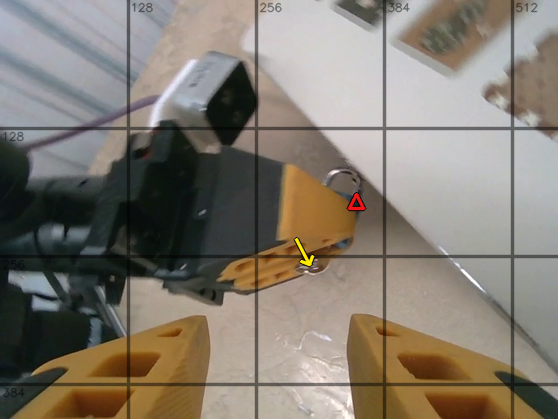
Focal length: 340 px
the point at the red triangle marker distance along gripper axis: 3.5 inches
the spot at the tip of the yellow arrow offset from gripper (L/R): 0.6 inches to the right
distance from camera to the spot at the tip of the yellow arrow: 6.6 inches
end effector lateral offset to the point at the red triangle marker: 1.5 inches to the right
